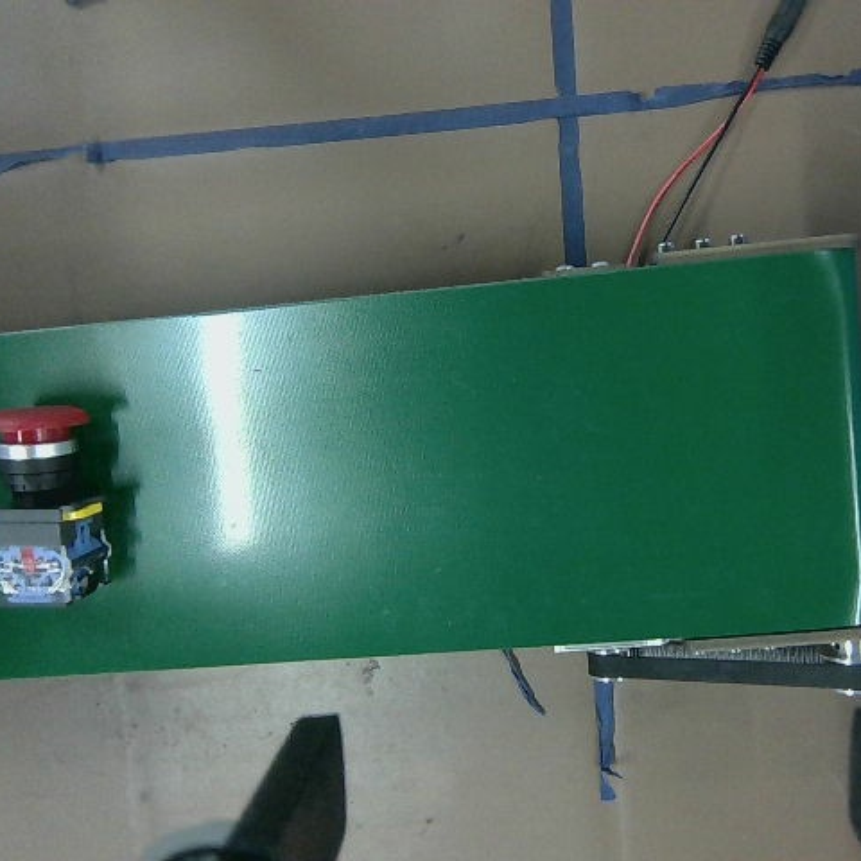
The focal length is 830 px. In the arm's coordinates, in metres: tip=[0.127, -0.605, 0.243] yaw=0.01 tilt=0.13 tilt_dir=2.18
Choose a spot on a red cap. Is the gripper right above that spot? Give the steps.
Red cap: pixel (27, 426)
Spot straight below the gripper: (594, 569)
Offset right in the picture ≈ -0.225 m
Offset up in the picture ≈ 0.062 m
Picture right, in the arm's axes = (cos(yaw), sin(yaw)) = (cos(0.01), sin(0.01)) = (1.000, 0.010)
Picture up, in the arm's axes = (-sin(yaw), cos(yaw)) = (-0.010, 1.000)
Move = offset right * picture right + offset up * picture up = -0.225 * (1.000, 0.010) + 0.062 * (-0.010, 1.000) = (-0.226, 0.060) m
New position = tip + move = (0.127, -0.605) + (-0.226, 0.060) = (-0.099, -0.545) m
Length of the move = sqrt((-0.226)^2 + 0.060^2) = 0.234 m
Lined up (within 0.02 m)? 0.234 >= 0.02, so no
